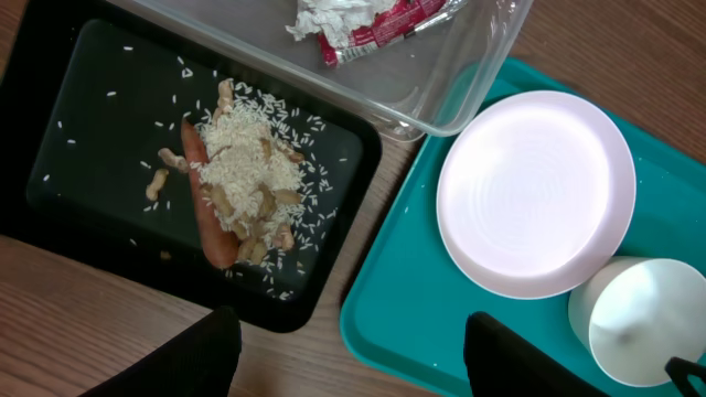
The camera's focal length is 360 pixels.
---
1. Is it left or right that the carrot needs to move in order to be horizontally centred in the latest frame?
right
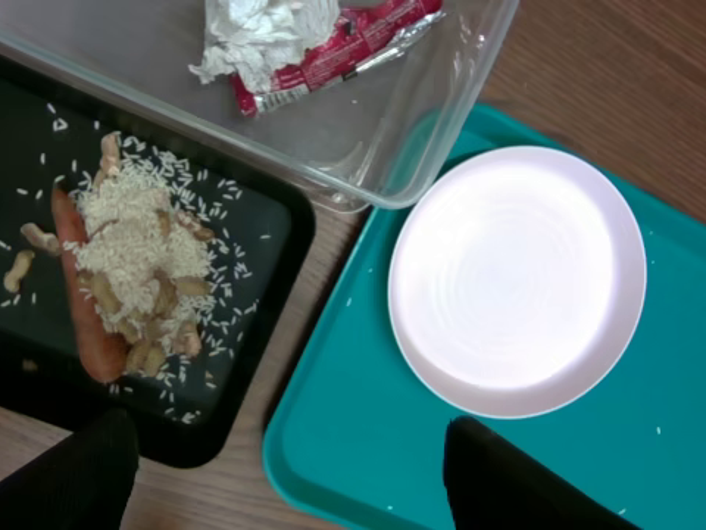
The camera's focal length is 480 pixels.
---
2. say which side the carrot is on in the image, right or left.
left
